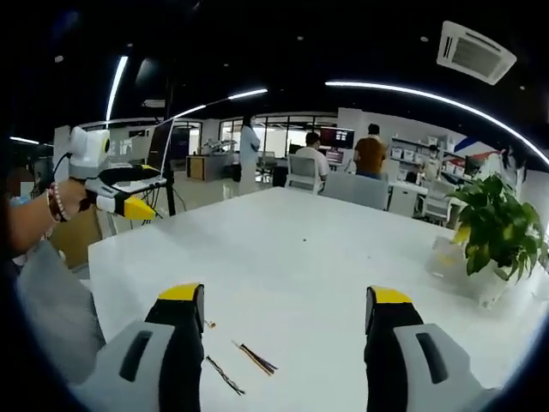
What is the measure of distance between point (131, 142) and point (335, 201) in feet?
20.402

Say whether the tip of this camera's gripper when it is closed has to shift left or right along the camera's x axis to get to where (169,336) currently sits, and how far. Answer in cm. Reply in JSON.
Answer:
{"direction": "left", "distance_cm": 5.8}

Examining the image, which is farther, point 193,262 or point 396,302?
point 193,262

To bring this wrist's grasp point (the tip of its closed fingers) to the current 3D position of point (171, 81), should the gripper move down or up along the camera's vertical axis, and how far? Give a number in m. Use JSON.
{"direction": "up", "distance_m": 0.669}

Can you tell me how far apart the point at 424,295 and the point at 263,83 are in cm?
503.3

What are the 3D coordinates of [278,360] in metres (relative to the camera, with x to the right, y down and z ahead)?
(-0.004, 0.220, 0.194)

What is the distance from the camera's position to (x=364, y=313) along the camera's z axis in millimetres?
283

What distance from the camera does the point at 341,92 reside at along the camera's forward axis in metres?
3.977

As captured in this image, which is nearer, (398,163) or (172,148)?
(398,163)

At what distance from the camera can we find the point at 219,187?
13.927ft

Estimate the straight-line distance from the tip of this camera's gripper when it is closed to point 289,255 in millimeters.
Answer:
359

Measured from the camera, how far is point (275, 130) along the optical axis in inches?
225.26

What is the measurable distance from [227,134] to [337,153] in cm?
396.0

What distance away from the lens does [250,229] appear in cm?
60.9

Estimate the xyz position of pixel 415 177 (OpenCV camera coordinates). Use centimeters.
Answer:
(376.9, -89.2, 401.6)

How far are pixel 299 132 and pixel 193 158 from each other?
3.470 metres

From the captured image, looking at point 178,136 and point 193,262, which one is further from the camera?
point 178,136

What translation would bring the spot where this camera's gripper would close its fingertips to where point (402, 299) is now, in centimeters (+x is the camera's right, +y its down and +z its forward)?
(5.4, -0.6, -5.5)

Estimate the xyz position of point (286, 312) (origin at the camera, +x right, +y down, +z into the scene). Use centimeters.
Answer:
(0.9, 18.8, 29.1)

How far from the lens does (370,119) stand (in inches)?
178.87

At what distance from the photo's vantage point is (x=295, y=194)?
112.8 cm

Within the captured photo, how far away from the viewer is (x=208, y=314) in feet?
0.865

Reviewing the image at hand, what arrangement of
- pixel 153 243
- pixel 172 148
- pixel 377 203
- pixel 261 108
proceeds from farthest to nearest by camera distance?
pixel 261 108
pixel 172 148
pixel 377 203
pixel 153 243

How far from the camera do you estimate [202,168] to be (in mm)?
4692

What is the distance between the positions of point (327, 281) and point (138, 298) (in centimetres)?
41.5

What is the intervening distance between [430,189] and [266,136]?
17.233 feet

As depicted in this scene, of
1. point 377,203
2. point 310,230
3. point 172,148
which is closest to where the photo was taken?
point 310,230
